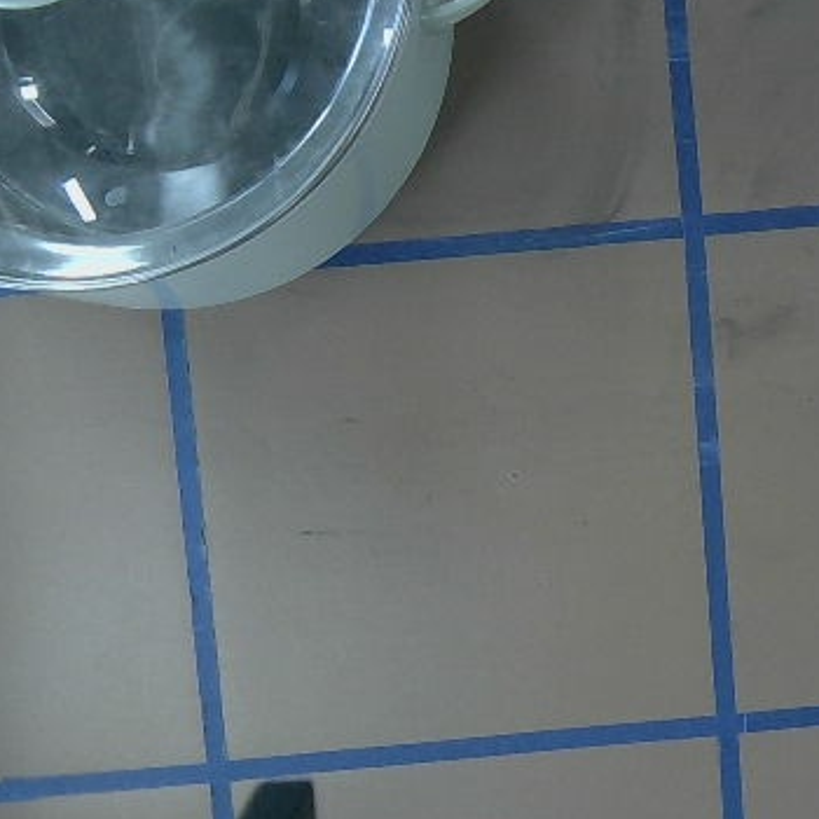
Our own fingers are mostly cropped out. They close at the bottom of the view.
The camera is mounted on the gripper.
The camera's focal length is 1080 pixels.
How far must you still advance to be level with the lid at pixel (181, 54)? Tell me briefly.
Answer: That'd be 297 mm.
Which way to the lid at pixel (181, 54) from the tool tip, left or right? Tell me briefly.
Answer: Left.
